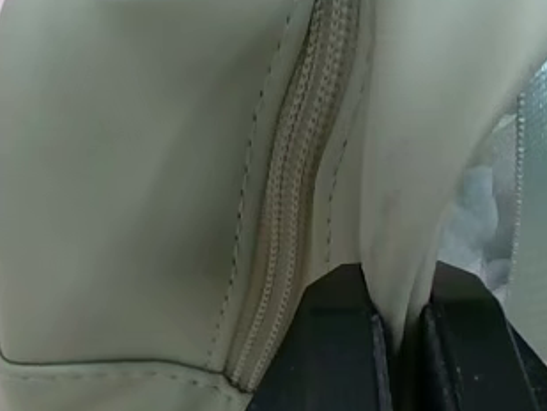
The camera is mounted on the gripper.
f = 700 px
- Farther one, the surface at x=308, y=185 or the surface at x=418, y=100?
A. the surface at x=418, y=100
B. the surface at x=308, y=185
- B
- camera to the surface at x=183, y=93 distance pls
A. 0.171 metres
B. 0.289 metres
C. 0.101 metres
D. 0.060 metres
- C
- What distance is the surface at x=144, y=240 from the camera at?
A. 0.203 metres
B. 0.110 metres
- B
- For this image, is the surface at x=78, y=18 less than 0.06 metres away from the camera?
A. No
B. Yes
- A
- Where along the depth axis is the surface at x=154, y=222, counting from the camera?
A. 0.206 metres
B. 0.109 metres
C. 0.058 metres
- B
